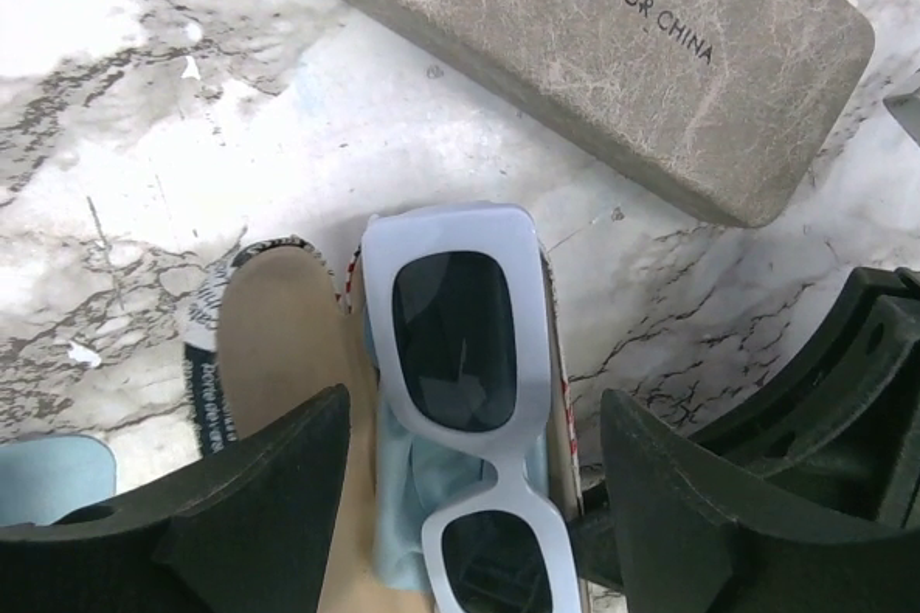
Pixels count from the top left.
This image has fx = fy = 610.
Is the gripper currently to the right of the light blue cloth strip at <53, 475>, so that it must move left? (Y/N)
=> Y.
How far does the camera sit from the light blue cloth strip at <53, 475>? Round it. Answer in a sentence.
=> The light blue cloth strip at <53, 475> sits 18 cm from the camera.
